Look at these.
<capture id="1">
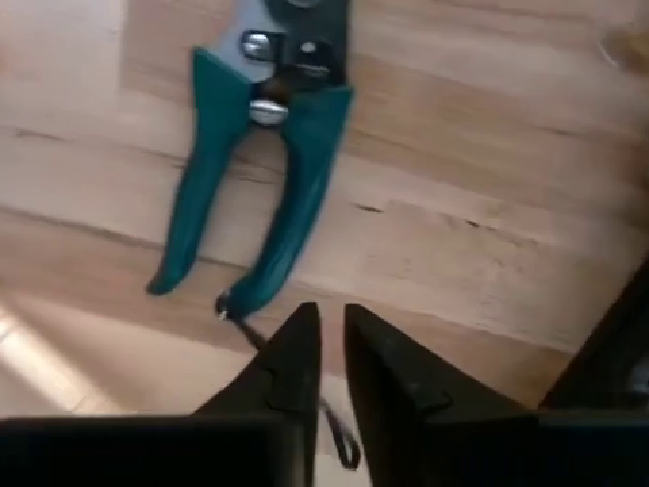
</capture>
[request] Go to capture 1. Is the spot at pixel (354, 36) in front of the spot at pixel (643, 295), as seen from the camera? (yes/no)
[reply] yes
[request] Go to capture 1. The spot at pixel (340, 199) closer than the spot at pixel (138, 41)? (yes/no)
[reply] no
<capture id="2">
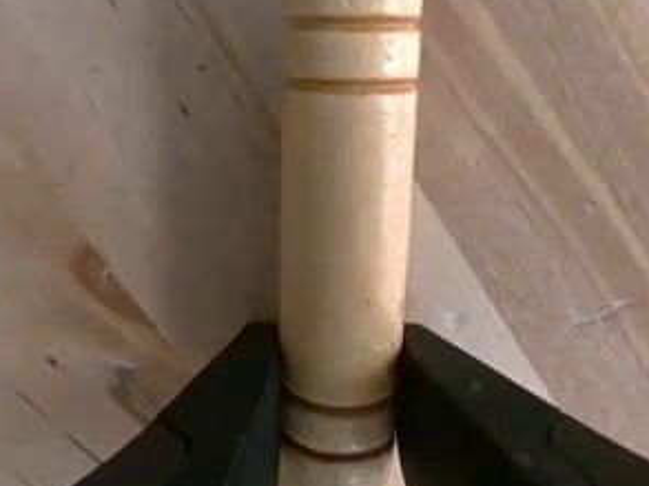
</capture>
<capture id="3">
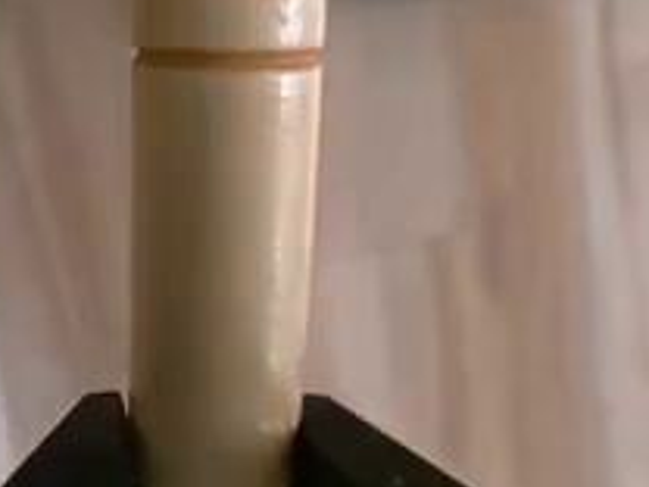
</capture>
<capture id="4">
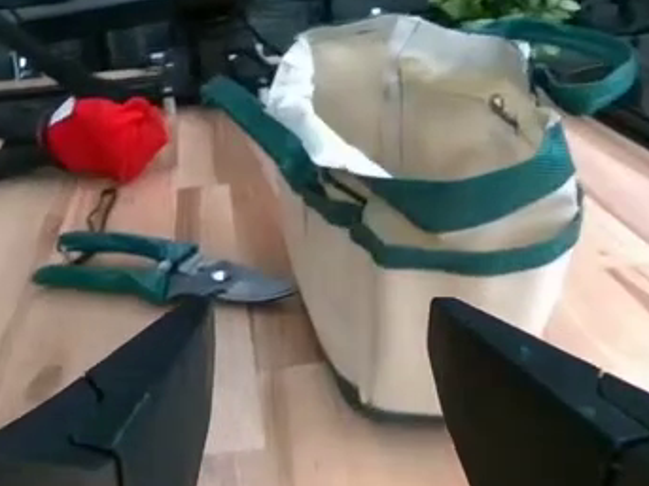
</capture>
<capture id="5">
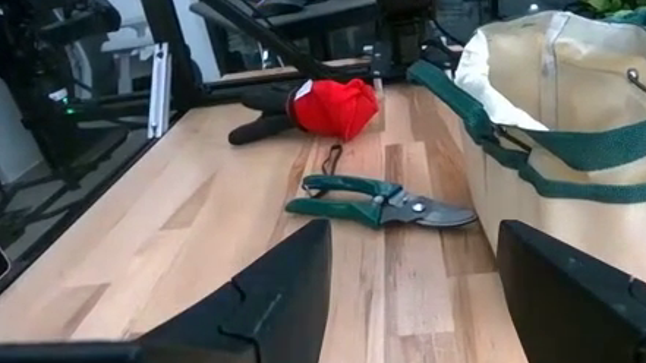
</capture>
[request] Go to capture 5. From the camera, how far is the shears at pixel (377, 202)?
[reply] 41.1 centimeters
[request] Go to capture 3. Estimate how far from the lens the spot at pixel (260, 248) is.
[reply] 9.3 centimeters
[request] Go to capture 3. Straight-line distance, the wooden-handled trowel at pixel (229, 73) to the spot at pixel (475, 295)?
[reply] 21.4 centimeters
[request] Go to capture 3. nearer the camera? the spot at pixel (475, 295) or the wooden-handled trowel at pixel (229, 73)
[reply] the wooden-handled trowel at pixel (229, 73)
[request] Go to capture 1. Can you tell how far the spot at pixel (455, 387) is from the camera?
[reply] 6.7 centimeters
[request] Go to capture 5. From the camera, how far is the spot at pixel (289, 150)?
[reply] 58.4 centimeters
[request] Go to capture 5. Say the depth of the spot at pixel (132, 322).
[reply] 36.1 centimeters
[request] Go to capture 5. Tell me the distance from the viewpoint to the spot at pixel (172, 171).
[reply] 58.9 centimeters
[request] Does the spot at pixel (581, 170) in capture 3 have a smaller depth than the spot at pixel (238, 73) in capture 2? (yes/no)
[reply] no
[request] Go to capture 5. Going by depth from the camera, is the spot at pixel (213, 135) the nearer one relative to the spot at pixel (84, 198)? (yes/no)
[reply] no
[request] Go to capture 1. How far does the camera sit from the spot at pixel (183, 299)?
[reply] 19.0 centimeters
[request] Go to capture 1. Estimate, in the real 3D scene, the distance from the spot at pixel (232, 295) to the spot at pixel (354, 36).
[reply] 10.5 centimeters
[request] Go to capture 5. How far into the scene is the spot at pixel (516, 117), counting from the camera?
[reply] 23.4 centimeters
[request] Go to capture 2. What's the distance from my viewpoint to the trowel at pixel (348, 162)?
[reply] 9.1 centimeters
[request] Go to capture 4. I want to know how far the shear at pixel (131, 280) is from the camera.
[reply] 37.3 centimeters
